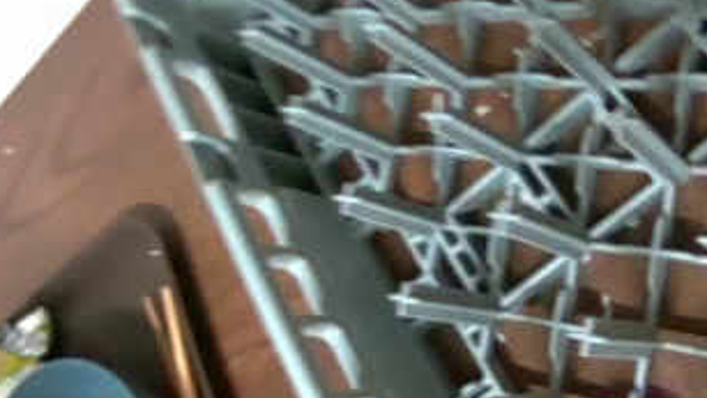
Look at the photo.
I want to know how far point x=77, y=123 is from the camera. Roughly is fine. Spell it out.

sixty-one centimetres

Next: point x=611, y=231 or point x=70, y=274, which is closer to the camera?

point x=611, y=231

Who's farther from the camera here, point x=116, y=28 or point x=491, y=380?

point x=116, y=28

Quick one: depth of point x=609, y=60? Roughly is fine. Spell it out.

thirty-four centimetres

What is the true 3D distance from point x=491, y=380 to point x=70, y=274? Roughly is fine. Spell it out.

thirty-six centimetres

